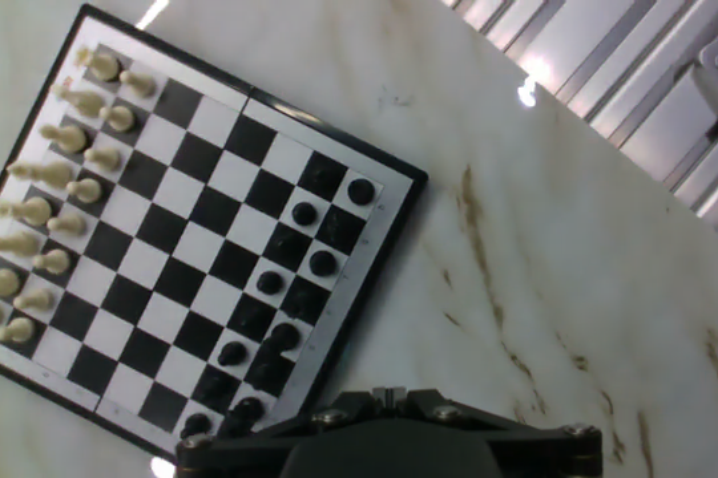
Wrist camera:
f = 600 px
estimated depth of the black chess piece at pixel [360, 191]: 13.2 in
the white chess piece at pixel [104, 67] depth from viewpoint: 13.2 in
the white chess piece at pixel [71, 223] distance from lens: 13.3 in
